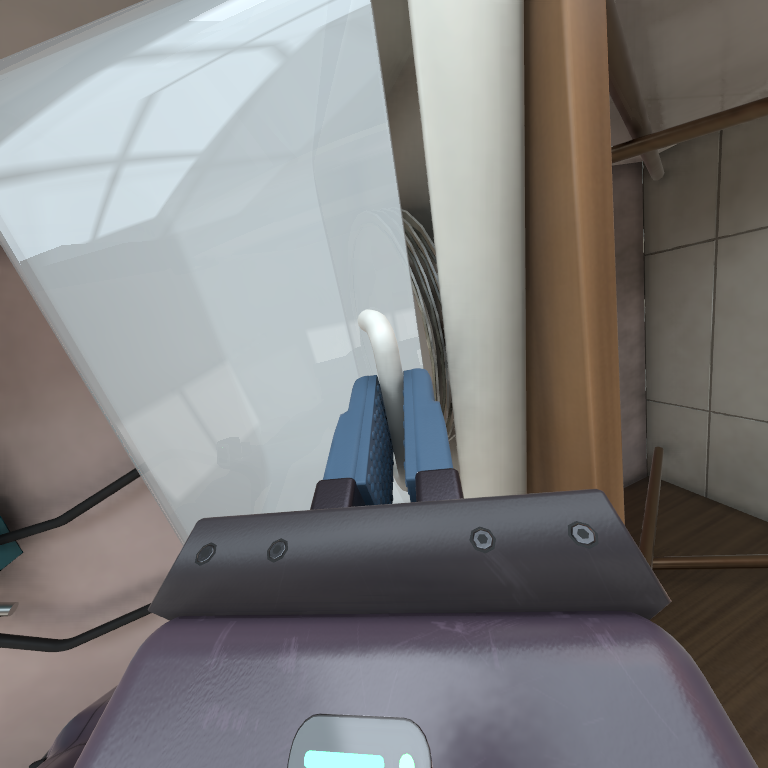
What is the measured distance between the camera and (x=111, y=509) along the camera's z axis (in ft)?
1.649

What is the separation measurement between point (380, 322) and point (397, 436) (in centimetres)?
4.8

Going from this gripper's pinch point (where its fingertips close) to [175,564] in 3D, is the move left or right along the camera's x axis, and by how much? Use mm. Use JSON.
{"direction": "left", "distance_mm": 54}

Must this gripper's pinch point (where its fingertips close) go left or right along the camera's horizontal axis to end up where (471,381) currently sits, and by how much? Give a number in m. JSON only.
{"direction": "right", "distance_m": 0.040}

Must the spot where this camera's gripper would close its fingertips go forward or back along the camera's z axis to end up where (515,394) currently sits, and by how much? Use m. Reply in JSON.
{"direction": "forward", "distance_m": 0.033}

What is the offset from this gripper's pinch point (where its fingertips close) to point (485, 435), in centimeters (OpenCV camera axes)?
(5.2, 2.0, 3.5)

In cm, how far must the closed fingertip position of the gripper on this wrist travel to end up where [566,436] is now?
9.4

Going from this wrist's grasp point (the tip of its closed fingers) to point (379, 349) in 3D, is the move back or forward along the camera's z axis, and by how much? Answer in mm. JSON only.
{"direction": "back", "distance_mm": 22}

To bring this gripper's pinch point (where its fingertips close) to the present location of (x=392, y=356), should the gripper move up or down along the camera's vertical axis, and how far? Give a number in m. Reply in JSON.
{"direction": "up", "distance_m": 0.020}

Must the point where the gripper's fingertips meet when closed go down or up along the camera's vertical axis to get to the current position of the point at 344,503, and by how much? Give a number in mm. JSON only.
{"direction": "down", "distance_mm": 21}

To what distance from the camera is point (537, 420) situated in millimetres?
168

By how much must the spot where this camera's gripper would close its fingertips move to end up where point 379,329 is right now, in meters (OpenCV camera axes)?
(-0.008, -0.030, -0.022)

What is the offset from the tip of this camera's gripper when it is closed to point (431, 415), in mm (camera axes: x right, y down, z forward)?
(9, 1, -37)

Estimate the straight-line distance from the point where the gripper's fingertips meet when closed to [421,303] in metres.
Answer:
0.067

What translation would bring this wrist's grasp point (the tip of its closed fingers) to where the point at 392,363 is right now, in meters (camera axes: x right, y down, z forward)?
(-0.003, -0.017, -0.021)

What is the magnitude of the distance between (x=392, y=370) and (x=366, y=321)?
0.022 meters

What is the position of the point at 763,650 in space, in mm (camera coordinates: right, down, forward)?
(629, 442, 476)

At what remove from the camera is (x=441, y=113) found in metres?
0.110

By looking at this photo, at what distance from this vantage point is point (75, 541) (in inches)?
19.48
